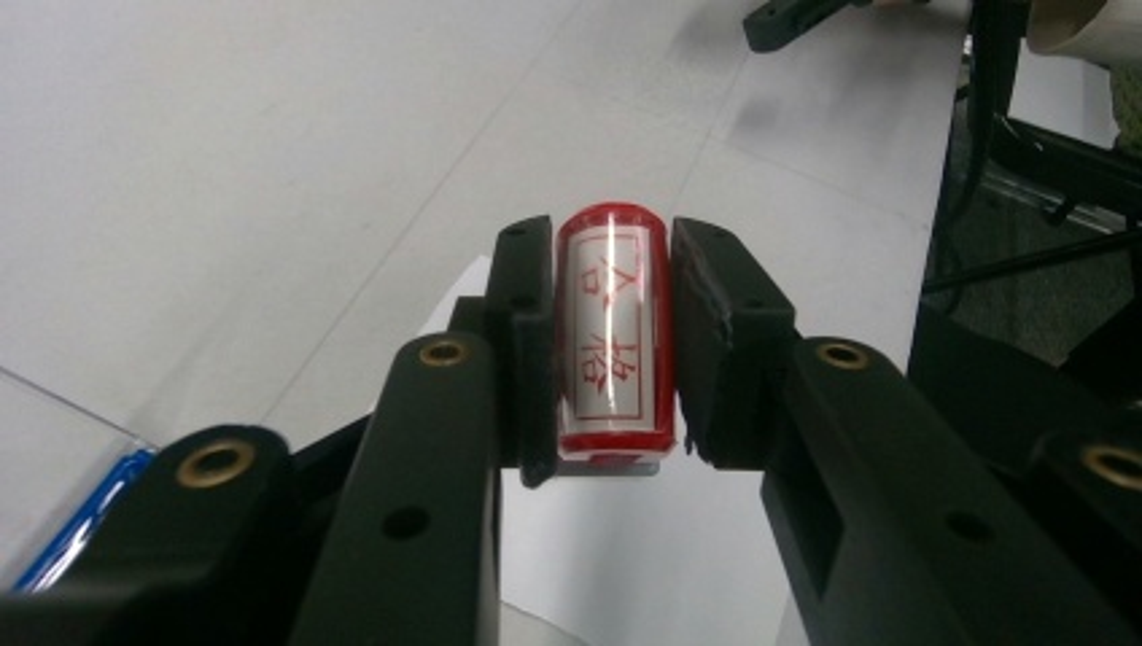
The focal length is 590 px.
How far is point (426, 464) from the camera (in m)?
0.061
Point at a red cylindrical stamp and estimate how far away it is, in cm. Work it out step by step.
Position in the image: (612, 286)
Edges: (615, 203), (615, 464)
Span in the image = 464 - 203 = 261 px
Physical span ≈ 4.8 cm
Depth = focal length * physical span / span in the image = 590 * 4.8 / 261 = 10.9 cm
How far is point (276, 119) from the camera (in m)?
0.253
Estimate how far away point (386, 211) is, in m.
0.235
